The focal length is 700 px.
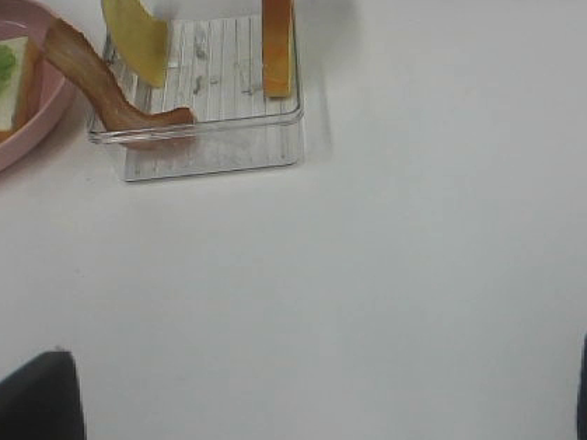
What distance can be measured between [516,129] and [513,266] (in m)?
0.11

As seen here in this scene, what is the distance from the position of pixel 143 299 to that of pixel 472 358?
0.615 feet

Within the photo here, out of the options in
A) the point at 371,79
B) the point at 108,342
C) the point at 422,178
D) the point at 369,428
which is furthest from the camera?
the point at 371,79

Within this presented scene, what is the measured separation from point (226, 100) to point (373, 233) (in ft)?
0.53

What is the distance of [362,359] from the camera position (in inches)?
14.58

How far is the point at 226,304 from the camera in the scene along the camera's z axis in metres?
0.40

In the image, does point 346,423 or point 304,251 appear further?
point 304,251

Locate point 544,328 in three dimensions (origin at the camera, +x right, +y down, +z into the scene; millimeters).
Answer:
(133, 58, 370)

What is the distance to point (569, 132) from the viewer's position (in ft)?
1.50

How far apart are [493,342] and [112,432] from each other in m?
0.20

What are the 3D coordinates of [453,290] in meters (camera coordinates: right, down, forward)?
(0.089, 0.040, 0.390)

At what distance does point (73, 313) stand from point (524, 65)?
0.35m

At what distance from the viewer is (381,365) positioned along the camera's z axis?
0.37m

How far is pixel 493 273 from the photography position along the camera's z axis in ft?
1.29

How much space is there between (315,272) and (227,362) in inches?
2.86

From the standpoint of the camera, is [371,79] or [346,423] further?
[371,79]

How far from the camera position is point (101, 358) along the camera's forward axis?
1.274ft

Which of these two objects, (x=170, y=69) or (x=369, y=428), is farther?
(x=170, y=69)

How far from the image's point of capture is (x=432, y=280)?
0.40 m

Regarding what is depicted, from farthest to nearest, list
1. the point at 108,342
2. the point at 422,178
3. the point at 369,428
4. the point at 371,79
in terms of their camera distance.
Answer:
the point at 371,79 > the point at 422,178 > the point at 108,342 > the point at 369,428

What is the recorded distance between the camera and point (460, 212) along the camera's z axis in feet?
1.39

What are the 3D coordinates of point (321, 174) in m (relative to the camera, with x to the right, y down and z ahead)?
(0.018, -0.030, 0.456)

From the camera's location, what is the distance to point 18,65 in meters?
0.52
